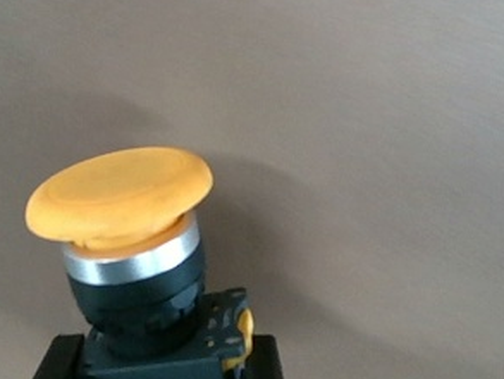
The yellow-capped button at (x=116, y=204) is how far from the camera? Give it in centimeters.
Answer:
I'd say 12.7 centimeters.
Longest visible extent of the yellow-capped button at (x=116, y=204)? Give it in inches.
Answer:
close to 1.4 inches
